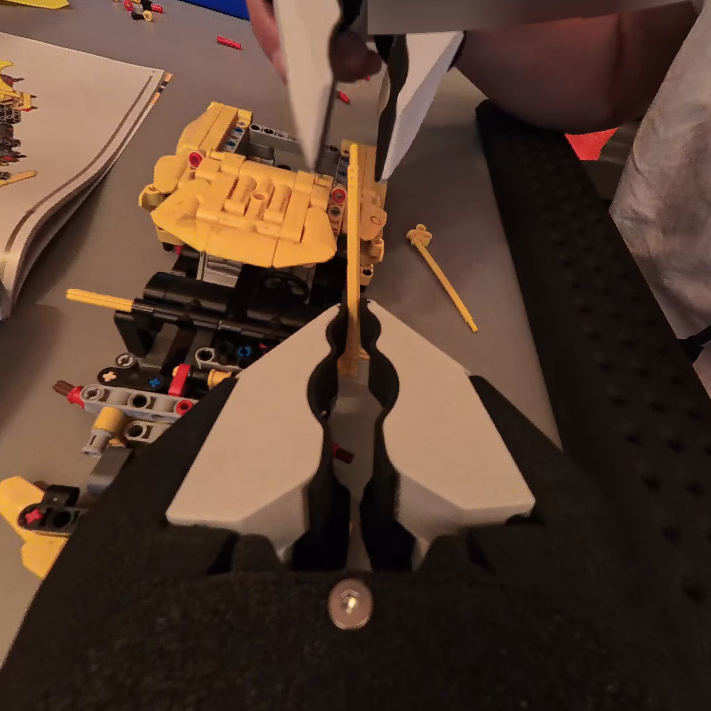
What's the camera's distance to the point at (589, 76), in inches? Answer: 12.5 in.
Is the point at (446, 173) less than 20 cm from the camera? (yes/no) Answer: No.
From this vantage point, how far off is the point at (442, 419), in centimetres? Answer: 8.4 cm.
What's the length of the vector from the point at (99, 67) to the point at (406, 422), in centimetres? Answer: 39.3 cm.
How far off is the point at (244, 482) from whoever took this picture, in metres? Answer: 0.071 m.
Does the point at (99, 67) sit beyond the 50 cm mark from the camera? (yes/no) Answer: No.
